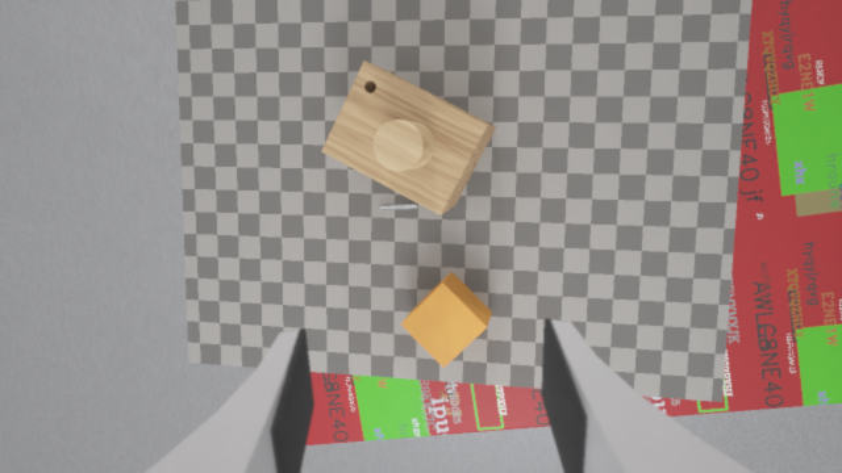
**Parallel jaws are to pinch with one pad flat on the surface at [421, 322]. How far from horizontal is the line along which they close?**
90°

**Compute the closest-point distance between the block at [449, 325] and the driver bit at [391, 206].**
58 mm

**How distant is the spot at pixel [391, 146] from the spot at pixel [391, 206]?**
130 mm

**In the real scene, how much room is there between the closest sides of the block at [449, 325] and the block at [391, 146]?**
54 mm

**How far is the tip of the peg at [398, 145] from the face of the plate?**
44 mm

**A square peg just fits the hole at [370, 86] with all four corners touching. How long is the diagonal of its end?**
8 mm

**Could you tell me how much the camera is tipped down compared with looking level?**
77°

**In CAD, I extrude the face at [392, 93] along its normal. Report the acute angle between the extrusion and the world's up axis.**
0°

